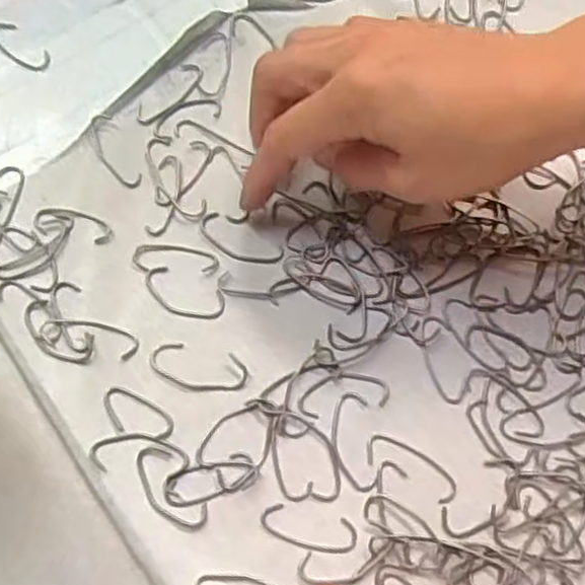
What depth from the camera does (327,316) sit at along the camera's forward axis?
30.2 cm

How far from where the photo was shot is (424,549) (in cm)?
27.0

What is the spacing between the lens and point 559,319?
0.300 m

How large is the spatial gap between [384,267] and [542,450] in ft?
0.322

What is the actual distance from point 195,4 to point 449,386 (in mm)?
225

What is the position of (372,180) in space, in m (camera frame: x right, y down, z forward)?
(0.031, -0.043, 0.278)

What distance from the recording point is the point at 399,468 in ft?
0.923

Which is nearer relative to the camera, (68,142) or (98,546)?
(98,546)

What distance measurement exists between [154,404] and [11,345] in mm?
67

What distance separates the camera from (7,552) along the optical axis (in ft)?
0.904

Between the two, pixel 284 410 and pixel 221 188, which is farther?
pixel 221 188

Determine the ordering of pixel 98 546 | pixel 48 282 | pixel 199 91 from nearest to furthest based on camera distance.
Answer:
pixel 98 546 → pixel 48 282 → pixel 199 91

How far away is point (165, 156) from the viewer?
331 mm

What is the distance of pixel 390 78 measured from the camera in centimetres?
24.7

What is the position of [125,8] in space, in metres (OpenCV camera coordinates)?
(-0.084, -0.143, 0.361)

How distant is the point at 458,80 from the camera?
0.801 feet

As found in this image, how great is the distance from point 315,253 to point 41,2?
196 mm

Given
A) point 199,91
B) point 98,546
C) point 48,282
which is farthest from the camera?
point 199,91

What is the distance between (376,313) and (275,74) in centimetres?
10.6

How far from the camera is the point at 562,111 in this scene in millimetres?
240

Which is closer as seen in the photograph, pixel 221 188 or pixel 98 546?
pixel 98 546

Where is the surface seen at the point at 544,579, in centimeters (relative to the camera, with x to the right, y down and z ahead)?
(9.4, 10.7, 26.5)

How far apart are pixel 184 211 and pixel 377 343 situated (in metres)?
0.105
